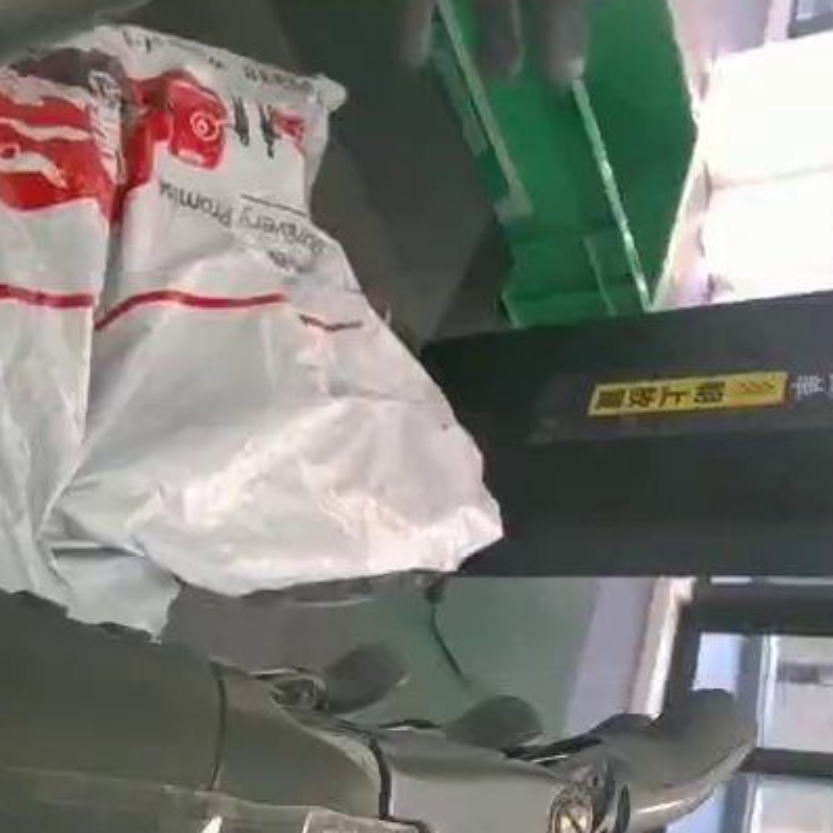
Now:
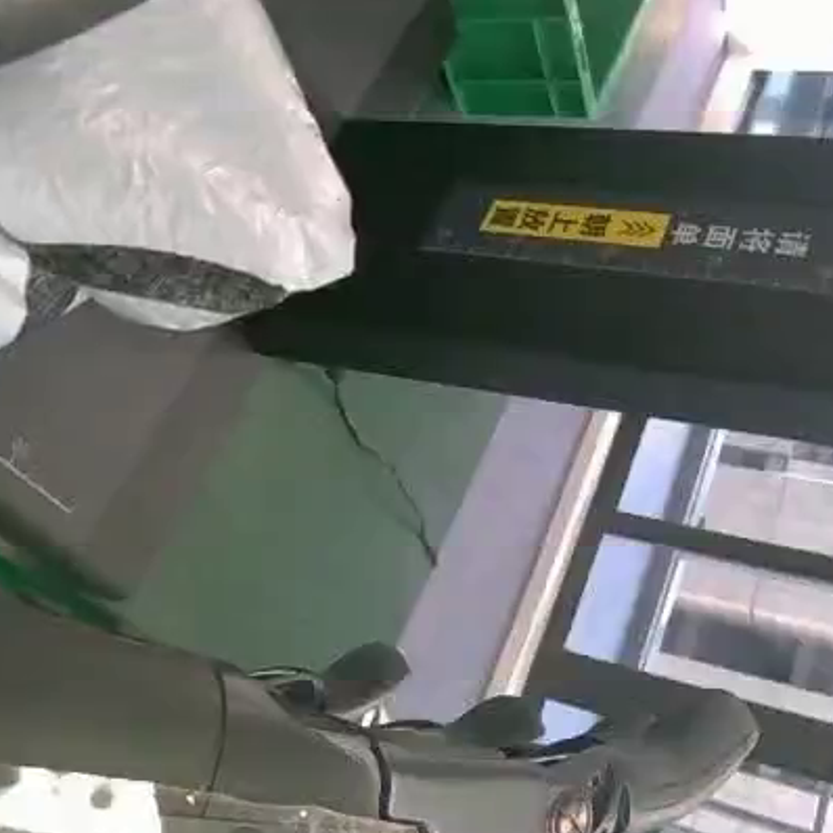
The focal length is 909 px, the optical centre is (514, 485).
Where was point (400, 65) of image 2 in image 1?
[465, 296]
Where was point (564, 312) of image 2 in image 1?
[697, 479]
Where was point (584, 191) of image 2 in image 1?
[687, 365]
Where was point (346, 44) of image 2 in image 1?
[421, 272]
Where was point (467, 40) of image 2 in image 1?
[521, 268]
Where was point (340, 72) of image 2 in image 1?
[417, 305]
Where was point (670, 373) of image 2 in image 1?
[831, 521]
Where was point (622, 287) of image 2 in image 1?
[754, 446]
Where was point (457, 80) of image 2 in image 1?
[515, 305]
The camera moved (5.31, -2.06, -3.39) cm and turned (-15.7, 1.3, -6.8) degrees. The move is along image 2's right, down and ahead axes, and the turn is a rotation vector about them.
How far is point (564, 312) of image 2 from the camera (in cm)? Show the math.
Same point in image 1: (697, 479)
Lens distortion: small
Corrected for the turn = (697, 479) rotated by (15.7, -1.3, 6.8) degrees = (697, 246)
Parallax in x = 697 - 564 = 133 px
Pixels from centre = 697 - 514 = 183 px
Depth = (focal length * move right - pixels from centre * move ahead) / parallax = (909 * 5.31 - 183 * (-3.39)) / 133 = (4826.79 - (-620.37)) / 133 = 5447.16 / 133 = 41.0 cm
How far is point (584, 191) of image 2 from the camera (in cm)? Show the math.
Same point in image 1: (687, 365)
Lens distortion: small
Corrected for the turn = (687, 365) rotated by (15.7, -1.3, 6.8) degrees = (707, 119)
Parallax in x = 707 - 584 = 123 px
Pixels from centre = 707 - 514 = 193 px
Depth = (focal length * move right - pixels from centre * move ahead) / parallax = (909 * 5.31 - 193 * (-3.39)) / 123 = (4826.79 - (-654.27)) / 123 = 5481.06 / 123 = 44.6 cm
